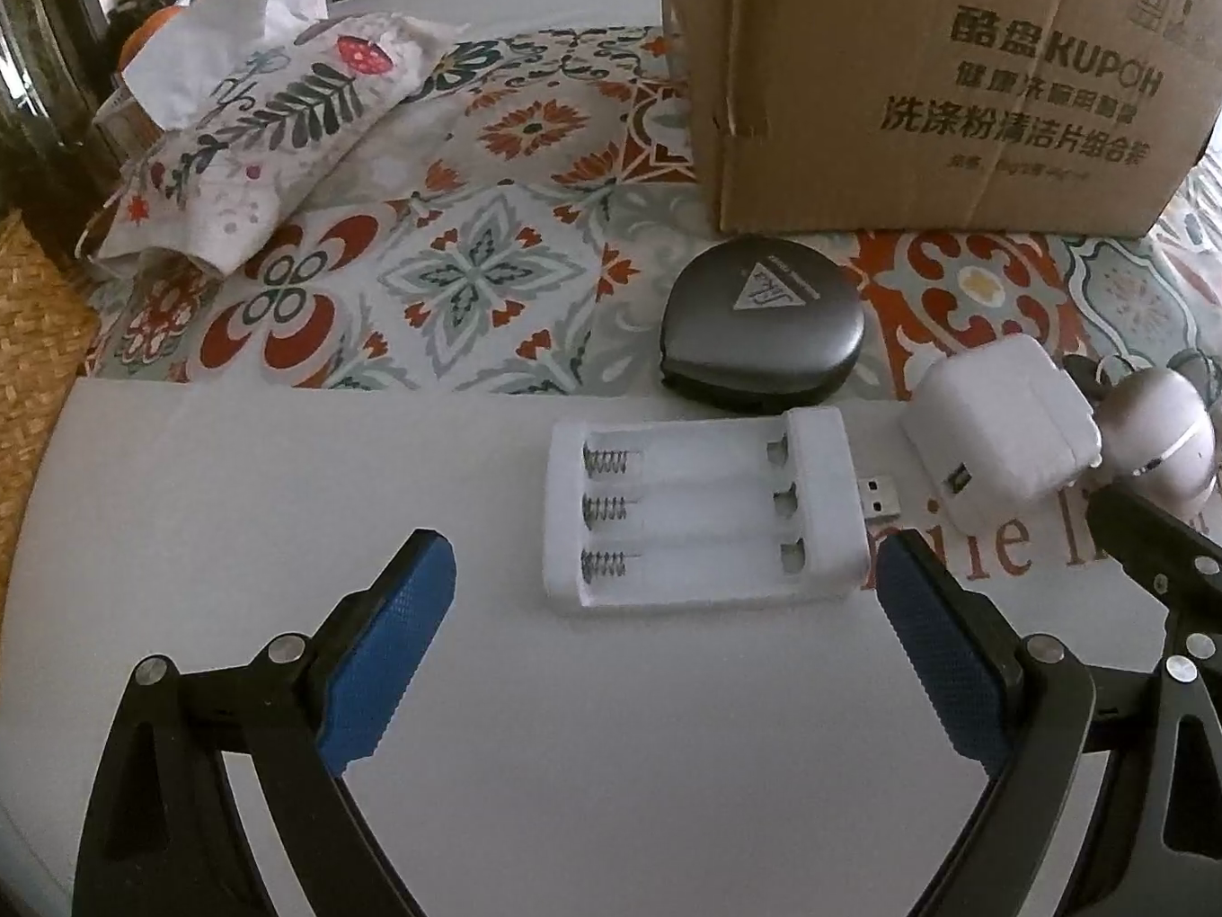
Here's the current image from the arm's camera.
If this photo were rotated a quarter turn counterclockwise, would the white power adapter end up below or above the floral tissue pouch?
A) below
B) above
-> B
To widen the gap between the floral tissue pouch and the white power adapter by nudging only the white power adapter, which side of the white power adapter do you touch, left or right, in the camera's view?
A) left
B) right
-> A
Trimming the image upward from its lower edge, which of the floral tissue pouch or the white power adapter is the first to be trimmed off?
A) the white power adapter
B) the floral tissue pouch
-> A
If the camera moved only as far as the floral tissue pouch is away, would it still fall short of the white power adapter?
A) no
B) yes
-> A
Turn the image a quarter turn counterclockwise. Which of the white battery charger or the floral tissue pouch would then be further left?
A) the white battery charger
B) the floral tissue pouch
-> B
